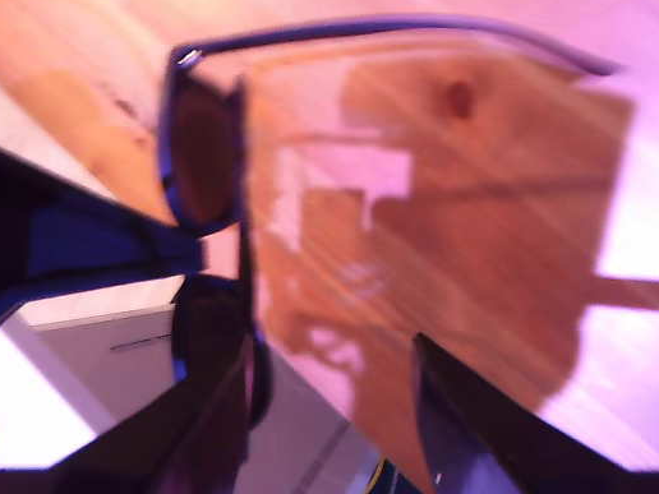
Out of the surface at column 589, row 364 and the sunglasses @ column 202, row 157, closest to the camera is the sunglasses @ column 202, row 157.
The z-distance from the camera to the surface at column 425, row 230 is 0.262 meters.
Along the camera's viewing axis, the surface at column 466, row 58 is 0.250 meters out.
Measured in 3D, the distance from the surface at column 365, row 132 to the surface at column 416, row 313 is 0.087 meters.
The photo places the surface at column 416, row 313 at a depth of 0.267 meters.
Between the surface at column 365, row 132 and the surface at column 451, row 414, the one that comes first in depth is the surface at column 451, row 414.
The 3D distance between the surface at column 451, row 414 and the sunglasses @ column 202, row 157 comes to 0.133 meters.
